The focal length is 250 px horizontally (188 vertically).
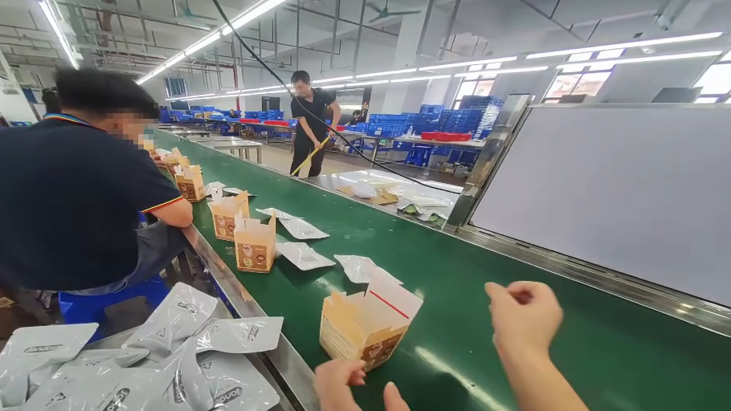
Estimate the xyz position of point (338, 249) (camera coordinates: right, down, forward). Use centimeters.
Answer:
(-7.2, 15.3, 65.8)

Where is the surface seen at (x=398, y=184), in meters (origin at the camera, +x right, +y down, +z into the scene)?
(0.148, -0.133, 1.362)

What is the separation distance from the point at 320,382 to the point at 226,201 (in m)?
0.54

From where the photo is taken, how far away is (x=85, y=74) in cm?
45.9

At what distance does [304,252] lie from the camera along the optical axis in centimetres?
59.0

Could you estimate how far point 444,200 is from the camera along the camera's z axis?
4.014 ft

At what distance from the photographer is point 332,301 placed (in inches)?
11.82

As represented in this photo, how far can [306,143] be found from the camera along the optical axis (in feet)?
9.12

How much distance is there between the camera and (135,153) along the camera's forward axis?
1.796 ft

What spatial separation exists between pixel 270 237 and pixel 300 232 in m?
0.18

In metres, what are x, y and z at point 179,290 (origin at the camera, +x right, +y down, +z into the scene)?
(-0.320, 0.198, 0.369)

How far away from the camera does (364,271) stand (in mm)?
534

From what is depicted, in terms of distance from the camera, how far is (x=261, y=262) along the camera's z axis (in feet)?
1.61

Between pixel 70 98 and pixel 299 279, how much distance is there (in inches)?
31.31

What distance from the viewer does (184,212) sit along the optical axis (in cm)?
62.3
